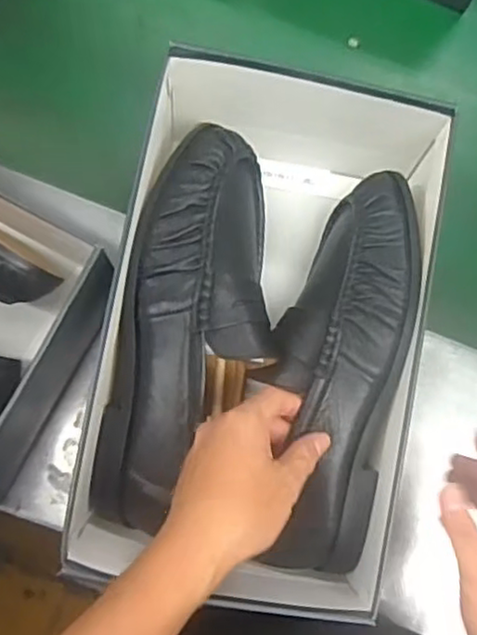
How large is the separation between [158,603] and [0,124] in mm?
408

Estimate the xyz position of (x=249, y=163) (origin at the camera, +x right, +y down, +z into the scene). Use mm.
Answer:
(9, -106, 475)

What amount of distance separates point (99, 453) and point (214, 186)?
193mm

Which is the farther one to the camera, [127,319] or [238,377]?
[238,377]

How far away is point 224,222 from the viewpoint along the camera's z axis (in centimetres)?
44.3

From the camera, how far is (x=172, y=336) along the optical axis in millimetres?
425

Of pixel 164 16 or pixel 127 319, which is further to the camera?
pixel 164 16

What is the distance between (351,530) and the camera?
0.426 metres

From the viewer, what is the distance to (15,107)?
559mm

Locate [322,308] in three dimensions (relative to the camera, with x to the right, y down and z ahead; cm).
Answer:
(5.7, -0.4, 44.1)

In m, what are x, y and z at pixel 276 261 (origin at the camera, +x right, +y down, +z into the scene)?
(0.031, -0.042, 0.531)

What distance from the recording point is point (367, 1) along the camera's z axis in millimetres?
609

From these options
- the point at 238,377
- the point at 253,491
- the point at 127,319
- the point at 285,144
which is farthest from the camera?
the point at 285,144

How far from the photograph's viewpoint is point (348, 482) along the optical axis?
42.8 centimetres

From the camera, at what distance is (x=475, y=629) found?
1.147 ft

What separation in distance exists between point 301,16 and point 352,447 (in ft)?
1.281

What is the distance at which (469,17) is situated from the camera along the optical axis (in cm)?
61.4

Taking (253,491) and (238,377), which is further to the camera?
(238,377)

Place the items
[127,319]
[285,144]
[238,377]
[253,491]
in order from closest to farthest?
[253,491]
[127,319]
[238,377]
[285,144]

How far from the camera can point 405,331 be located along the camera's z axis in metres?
0.425

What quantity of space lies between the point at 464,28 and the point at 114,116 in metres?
0.324

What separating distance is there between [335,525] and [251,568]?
76 mm

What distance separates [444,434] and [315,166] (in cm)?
24.4
